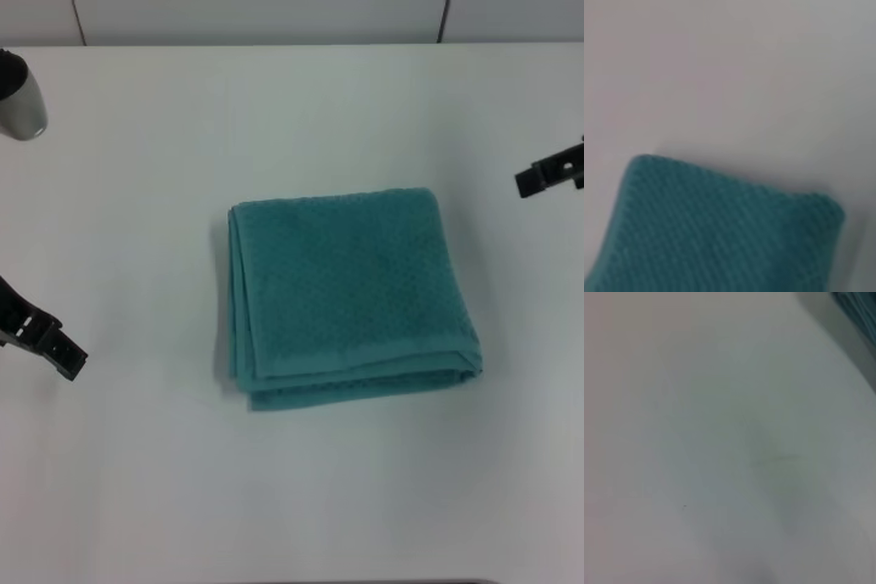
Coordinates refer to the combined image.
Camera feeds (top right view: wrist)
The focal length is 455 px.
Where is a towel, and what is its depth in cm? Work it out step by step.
Position in the image: (722, 234)
Opposite edges: (609, 223), (842, 223)
Apparent size = 842 - 609 = 233 px
Actual size ≈ 19.5 cm
Depth = focal length * actual size / apparent size = 455 * 19.5 / 233 = 38.1 cm
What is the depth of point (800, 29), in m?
0.390
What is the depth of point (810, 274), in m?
0.314
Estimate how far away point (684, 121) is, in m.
0.403
